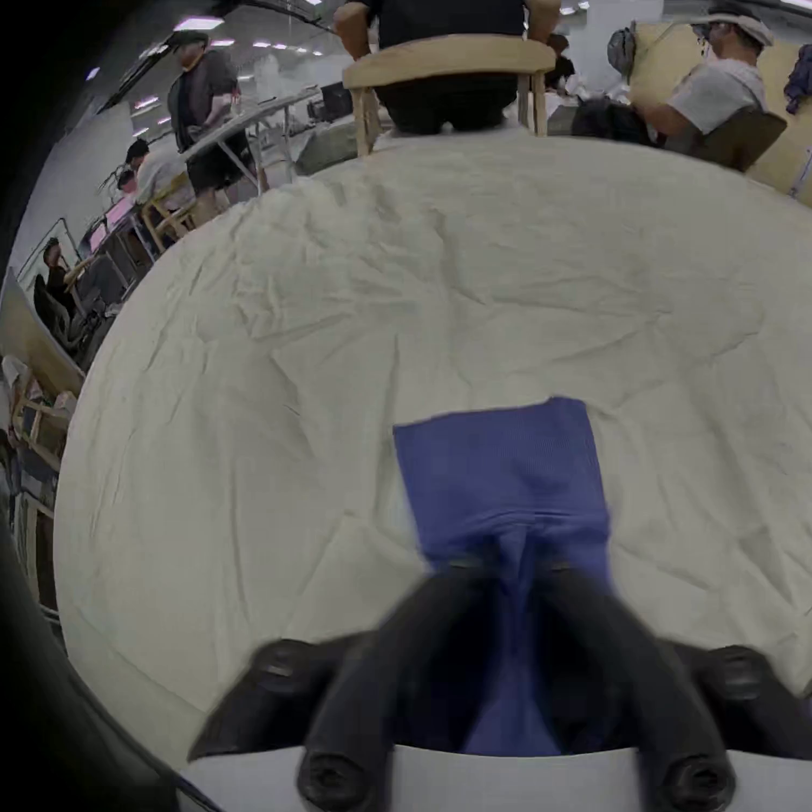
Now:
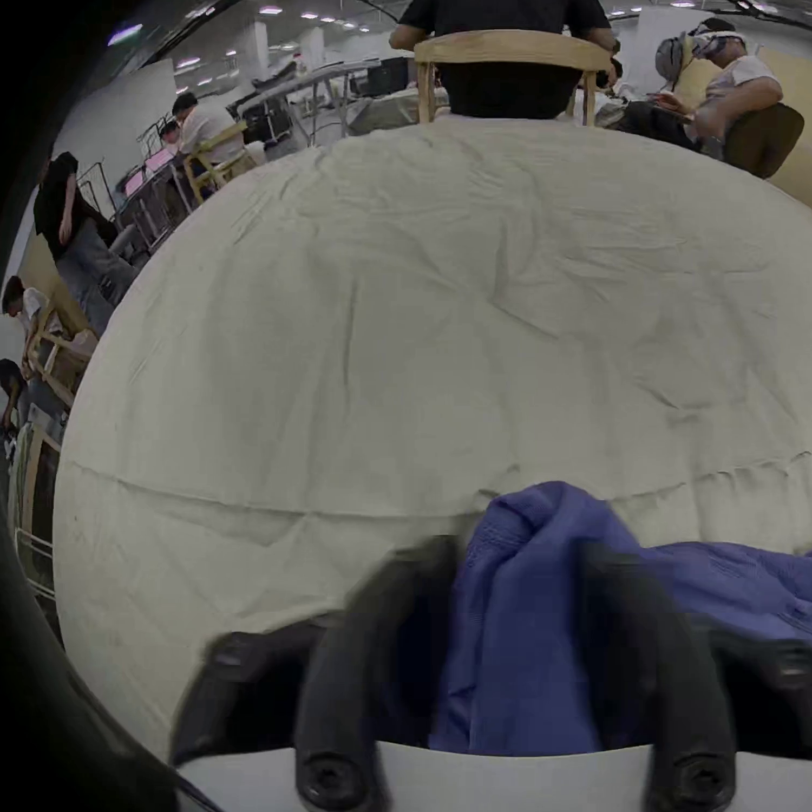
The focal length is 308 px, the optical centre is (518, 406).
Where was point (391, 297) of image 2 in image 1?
[261, 499]
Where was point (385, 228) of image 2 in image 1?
[259, 370]
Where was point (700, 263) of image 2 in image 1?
[656, 357]
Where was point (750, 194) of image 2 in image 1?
[721, 200]
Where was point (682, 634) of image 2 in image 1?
on the gripper
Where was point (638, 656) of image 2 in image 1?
on the gripper
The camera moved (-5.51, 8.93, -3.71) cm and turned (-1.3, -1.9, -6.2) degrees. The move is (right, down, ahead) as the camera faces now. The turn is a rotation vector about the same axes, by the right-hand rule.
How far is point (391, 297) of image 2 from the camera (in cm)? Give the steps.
In image 1: (261, 499)
Lens distortion: too large to triangulate
Estimated depth ≈ 15.3 cm
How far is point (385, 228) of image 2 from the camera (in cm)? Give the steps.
In image 1: (259, 370)
Lens distortion: too large to triangulate
Estimated depth ≈ 18.9 cm
